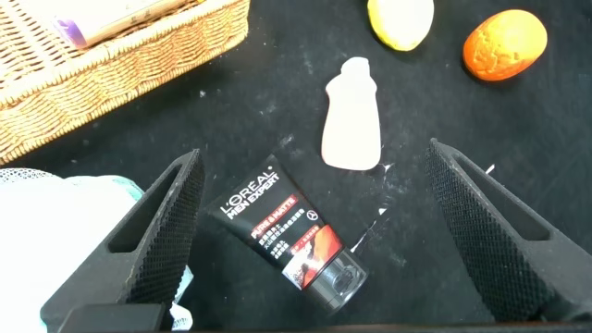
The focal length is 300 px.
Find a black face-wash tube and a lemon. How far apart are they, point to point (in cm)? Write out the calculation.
Black face-wash tube: at (265, 212), depth: about 23.6 cm
Lemon: at (401, 18), depth: about 31.1 cm
Difference in the image plane: about 23.5 cm
Depth difference = 31.1 - 23.6 = 7.5 cm
Straight-line distance = sqrt(difference in the image plane^2 + depth difference^2) = sqrt(23.5^2 + 7.5^2) = 24.7 cm
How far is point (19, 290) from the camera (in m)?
0.129
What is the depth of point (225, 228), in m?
0.244
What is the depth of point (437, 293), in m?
0.270
